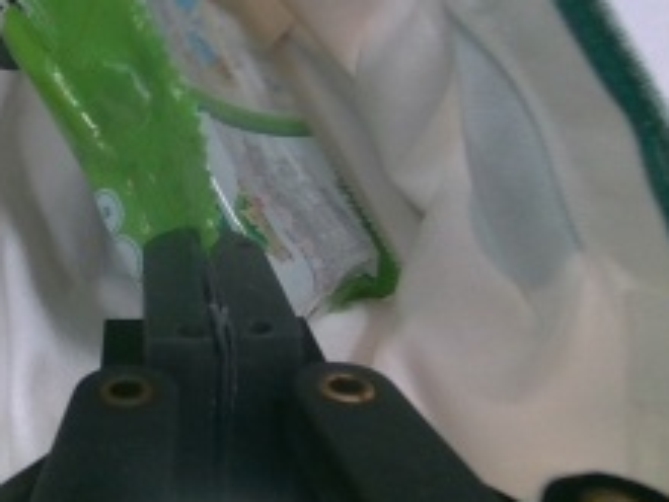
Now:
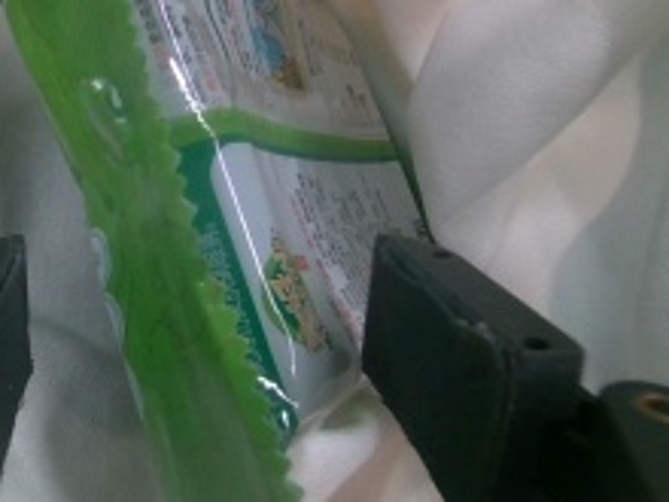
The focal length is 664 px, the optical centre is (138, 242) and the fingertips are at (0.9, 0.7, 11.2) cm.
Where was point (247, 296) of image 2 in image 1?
[227, 224]
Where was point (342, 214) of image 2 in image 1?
[280, 172]
